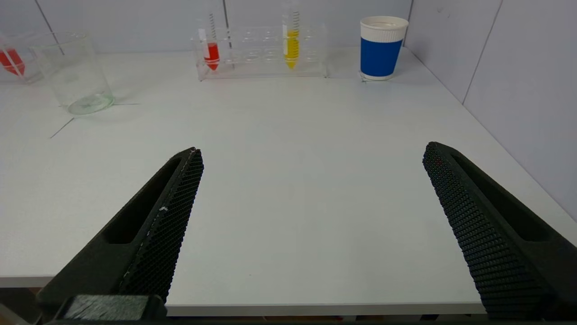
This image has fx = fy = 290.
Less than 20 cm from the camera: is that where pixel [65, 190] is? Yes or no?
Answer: No.
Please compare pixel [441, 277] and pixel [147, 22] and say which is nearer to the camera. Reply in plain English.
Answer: Between pixel [441, 277] and pixel [147, 22], the lens is nearest to pixel [441, 277].
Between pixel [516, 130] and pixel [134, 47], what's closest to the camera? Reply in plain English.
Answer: From the camera's viewpoint, the closer of pixel [516, 130] and pixel [134, 47] is pixel [516, 130].
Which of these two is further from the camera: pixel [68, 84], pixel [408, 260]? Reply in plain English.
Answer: For pixel [68, 84] versus pixel [408, 260], the deeper object is pixel [68, 84].
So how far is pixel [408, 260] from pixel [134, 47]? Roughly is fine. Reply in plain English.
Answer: The Euclidean distance from pixel [408, 260] to pixel [134, 47] measures 73 cm.
